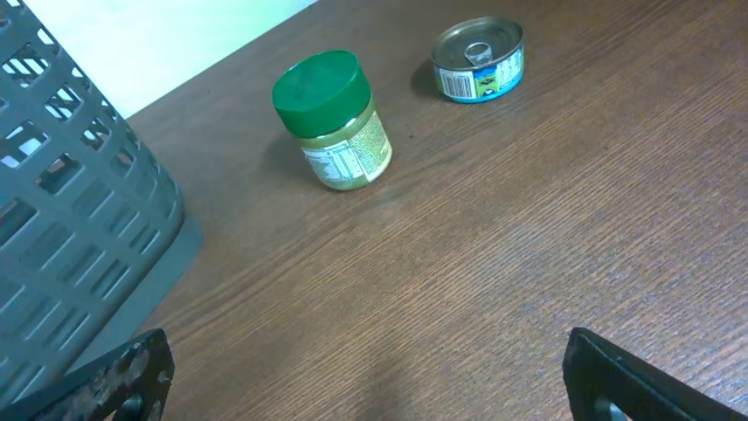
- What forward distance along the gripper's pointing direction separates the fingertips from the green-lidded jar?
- around 174 mm
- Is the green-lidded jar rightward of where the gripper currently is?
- no
